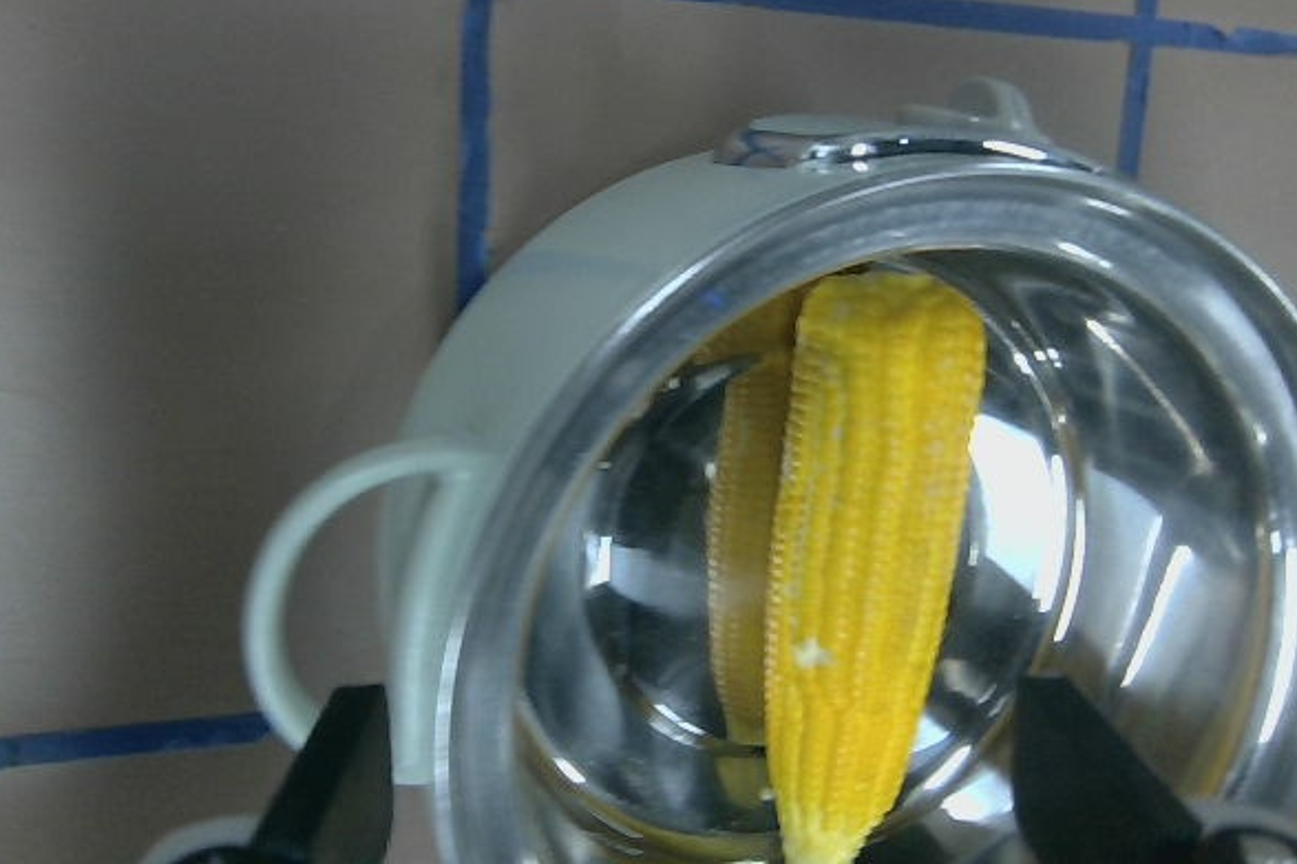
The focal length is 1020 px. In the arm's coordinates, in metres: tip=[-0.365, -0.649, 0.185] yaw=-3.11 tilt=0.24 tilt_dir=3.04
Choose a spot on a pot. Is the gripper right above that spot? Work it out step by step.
Pot: pixel (1134, 564)
Where the gripper would land: (517, 434)
Gap right in the image ≈ 0.194 m
Gap up in the image ≈ -0.042 m
Image right, in the arm's axes = (cos(yaw), sin(yaw)) = (cos(-3.11), sin(-3.11)) = (-1.000, -0.032)
Image up, in the arm's axes = (-sin(yaw), cos(yaw)) = (0.032, -1.000)
Move = gap right × image right + gap up × image up = 0.194 × (-1.000, -0.032) + (-0.042) × (0.032, -1.000) = (-0.195, 0.036) m
Goal = tip + move = (-0.365, -0.649) + (-0.195, 0.036) = (-0.560, -0.613) m
Length of the move = √((-0.195)² + 0.036²) = 0.198 m
Lined up (within 0.02 m)? 0.198 ≥ 0.02, so no
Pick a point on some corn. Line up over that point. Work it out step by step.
Corn: pixel (889, 354)
Where the gripper would land: (517, 434)
Gap right in the image ≈ 0.085 m
Gap up in the image ≈ 0.037 m
Image right, in the arm's axes = (cos(yaw), sin(yaw)) = (cos(-3.11), sin(-3.11)) = (-1.000, -0.032)
Image up, in the arm's axes = (-sin(yaw), cos(yaw)) = (0.032, -1.000)
Move = gap right × image right + gap up × image up = 0.085 × (-1.000, -0.032) + 0.037 × (0.032, -1.000) = (-0.084, -0.040) m
Goal = tip + move = (-0.365, -0.649) + (-0.084, -0.040) = (-0.449, -0.689) m
Length of the move = √((-0.084)² + (-0.040)²) = 0.093 m
Lined up to begin with (within 0.02 m)? 0.093 ≥ 0.02, so no
